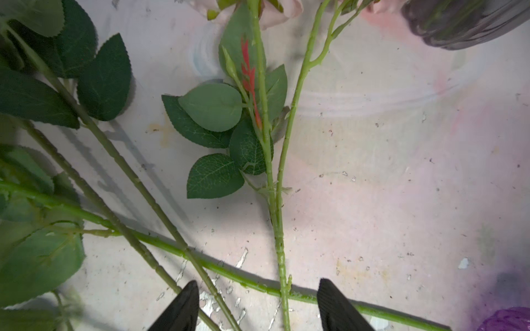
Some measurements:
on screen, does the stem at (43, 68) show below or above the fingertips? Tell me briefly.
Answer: In the image, the stem at (43, 68) is above the fingertips.
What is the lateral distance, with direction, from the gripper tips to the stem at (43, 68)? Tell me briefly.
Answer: Around 0.128 m left.
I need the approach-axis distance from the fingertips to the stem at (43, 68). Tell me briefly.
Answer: 0.063 m along the approach axis.
